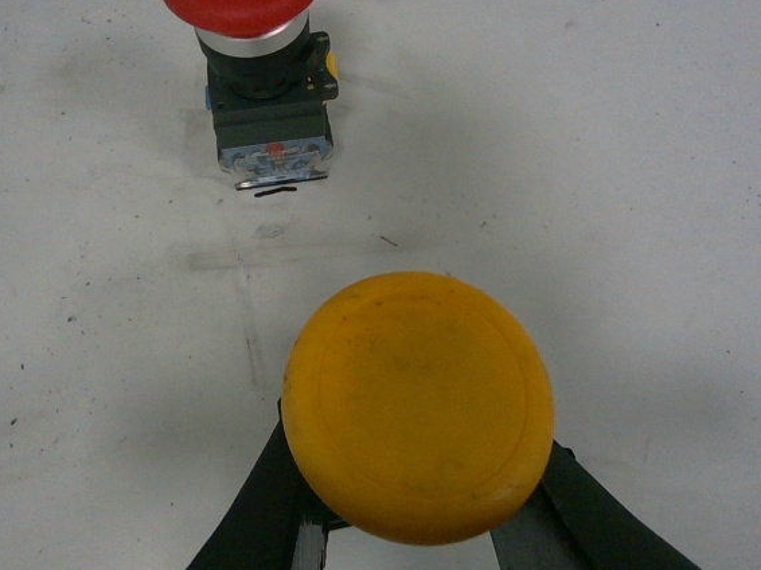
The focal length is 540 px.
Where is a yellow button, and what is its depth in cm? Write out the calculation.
Location: (416, 406)
Opposite edges: (390, 273), (443, 542)
Apparent span = sqrt((443 - 390)^2 + (542 - 273)^2) = 274 px
Physical span: about 3.5 cm
Distance = focal length * physical span / apparent span = 540 * 3.5 / 274 = 6.9 cm
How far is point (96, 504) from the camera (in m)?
0.15
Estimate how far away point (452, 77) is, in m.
0.20
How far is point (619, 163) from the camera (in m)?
0.19
